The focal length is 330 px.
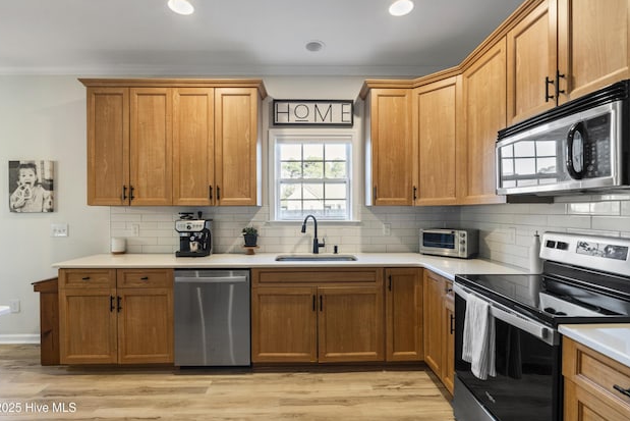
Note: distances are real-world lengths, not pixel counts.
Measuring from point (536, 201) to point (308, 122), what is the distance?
2075 mm

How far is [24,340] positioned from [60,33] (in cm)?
290

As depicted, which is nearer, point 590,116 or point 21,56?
point 590,116

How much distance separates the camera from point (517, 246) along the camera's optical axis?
2.42 meters

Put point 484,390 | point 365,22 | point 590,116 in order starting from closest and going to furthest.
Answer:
point 590,116, point 484,390, point 365,22

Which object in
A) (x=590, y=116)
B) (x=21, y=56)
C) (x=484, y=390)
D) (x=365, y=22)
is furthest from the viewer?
(x=21, y=56)

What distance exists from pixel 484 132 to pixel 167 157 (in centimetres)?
257

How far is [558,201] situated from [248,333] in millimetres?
2331

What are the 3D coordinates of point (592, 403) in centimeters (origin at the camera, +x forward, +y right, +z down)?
(110, 91, 63)

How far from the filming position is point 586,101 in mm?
1362

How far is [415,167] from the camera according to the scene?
9.57 ft

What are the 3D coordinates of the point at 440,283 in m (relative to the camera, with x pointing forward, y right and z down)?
(2.38, 0.90, 0.53)

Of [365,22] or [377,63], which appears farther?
[377,63]

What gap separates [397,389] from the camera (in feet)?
7.99

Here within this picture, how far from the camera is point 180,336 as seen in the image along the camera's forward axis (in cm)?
259

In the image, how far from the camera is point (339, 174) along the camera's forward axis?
344 cm

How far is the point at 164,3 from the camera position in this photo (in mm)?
2309

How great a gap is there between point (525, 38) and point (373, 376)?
251cm

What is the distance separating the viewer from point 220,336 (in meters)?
2.60

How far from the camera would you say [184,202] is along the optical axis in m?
2.94

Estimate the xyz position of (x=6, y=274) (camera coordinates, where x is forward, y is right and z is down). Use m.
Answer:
(3.24, -3.07, 0.64)

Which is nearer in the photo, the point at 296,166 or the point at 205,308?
the point at 205,308

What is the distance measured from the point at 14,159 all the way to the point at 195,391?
292cm
